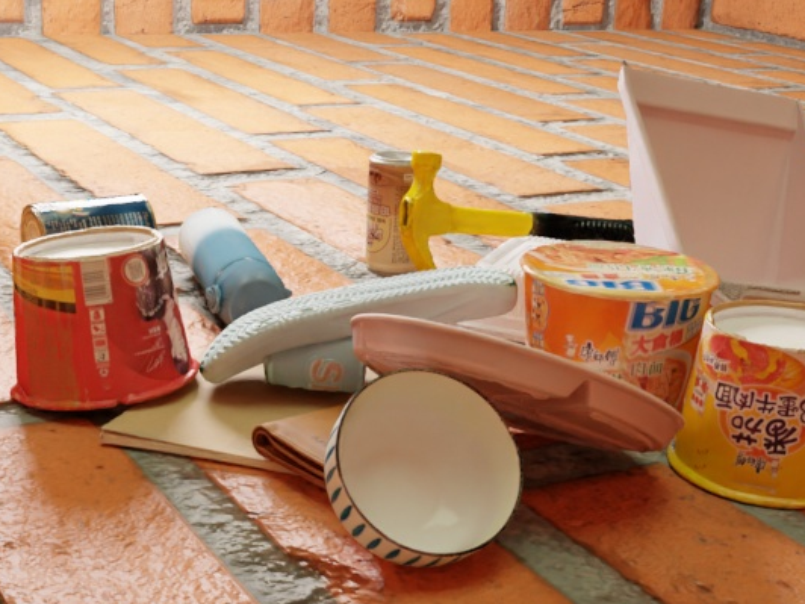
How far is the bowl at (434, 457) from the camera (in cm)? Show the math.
Opposite edges: (323, 471), (521, 471)
Real span: about 11.8 cm
Apparent span = 521 - 323 = 198 px
Focal length: about 1390 px
Depth = focal length * real span / apparent span = 1390 * 11.8 / 198 = 82.8 cm
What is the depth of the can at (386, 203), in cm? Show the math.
Opposite edges: (386, 151), (390, 275)
Real span: about 12.3 cm
Apparent span = sqrt((390 - 386)^2 + (275 - 151)^2) = 124 px
Depth = focal length * real span / apparent span = 1390 * 12.3 / 124 = 137.9 cm
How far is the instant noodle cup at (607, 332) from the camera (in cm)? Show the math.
Opposite edges: (519, 263), (703, 322)
Real span: about 14.7 cm
Apparent span = sqrt((703 - 519)^2 + (322 - 263)^2) = 193 px
Depth = focal length * real span / apparent span = 1390 * 14.7 / 193 = 105.9 cm
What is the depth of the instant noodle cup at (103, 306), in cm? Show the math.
Opposite edges: (103, 226), (103, 408)
Real span: about 13.4 cm
Apparent span = 408 - 226 = 182 px
Depth = focal length * real span / apparent span = 1390 * 13.4 / 182 = 102.3 cm
